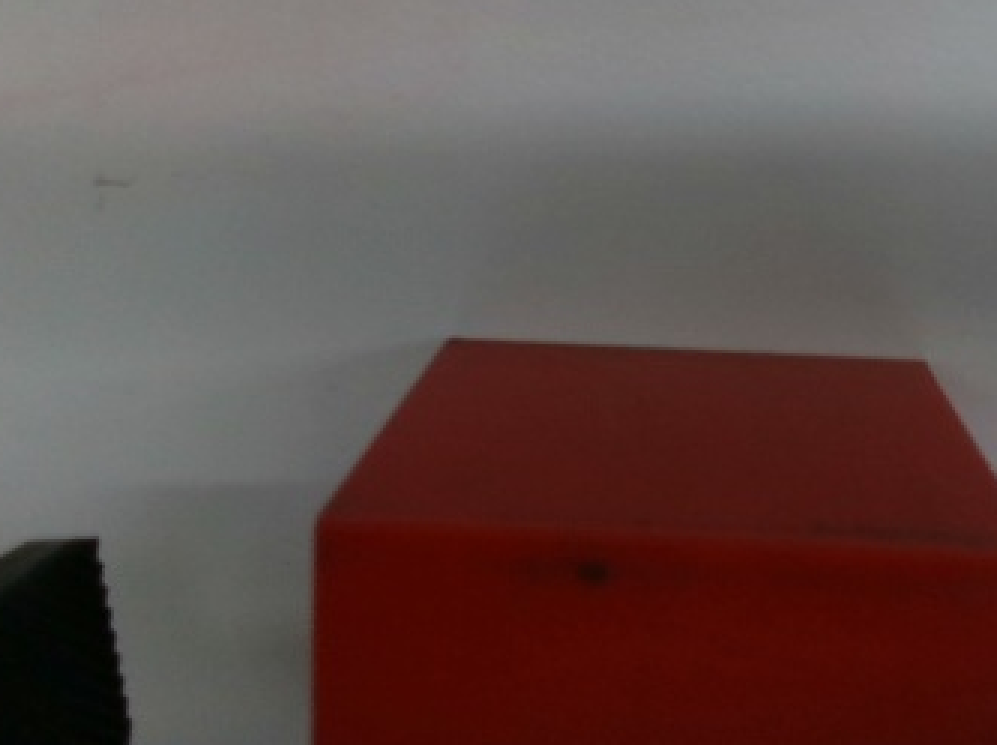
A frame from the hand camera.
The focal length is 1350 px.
> how much distance between gripper fingers and the red cube seen at (681, 578)
Answer in inches.
around 0.7 inches
